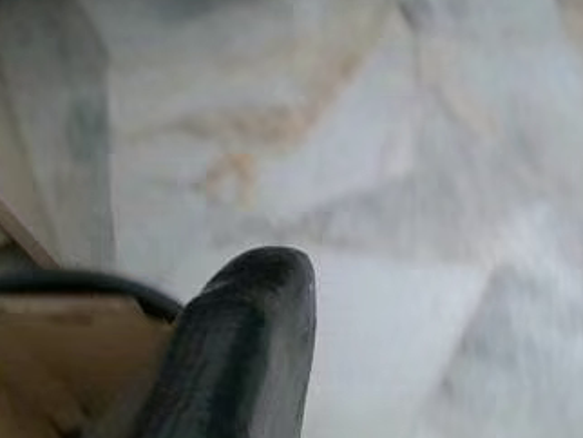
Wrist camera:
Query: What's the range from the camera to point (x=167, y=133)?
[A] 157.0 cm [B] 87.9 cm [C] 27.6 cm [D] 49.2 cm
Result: B
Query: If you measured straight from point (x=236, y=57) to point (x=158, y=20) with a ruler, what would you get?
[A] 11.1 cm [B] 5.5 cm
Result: A
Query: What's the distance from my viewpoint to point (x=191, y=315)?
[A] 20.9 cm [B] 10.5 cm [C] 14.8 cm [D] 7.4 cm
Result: D
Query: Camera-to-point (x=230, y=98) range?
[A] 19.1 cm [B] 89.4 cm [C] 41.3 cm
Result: B
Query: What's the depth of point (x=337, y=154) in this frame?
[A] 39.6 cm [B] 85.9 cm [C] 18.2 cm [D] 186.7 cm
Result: B
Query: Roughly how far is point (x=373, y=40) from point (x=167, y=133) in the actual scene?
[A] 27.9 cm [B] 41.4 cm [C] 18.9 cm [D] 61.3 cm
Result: A
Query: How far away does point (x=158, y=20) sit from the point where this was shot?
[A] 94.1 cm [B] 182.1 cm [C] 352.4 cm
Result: A
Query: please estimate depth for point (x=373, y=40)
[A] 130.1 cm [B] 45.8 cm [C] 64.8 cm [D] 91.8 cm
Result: D
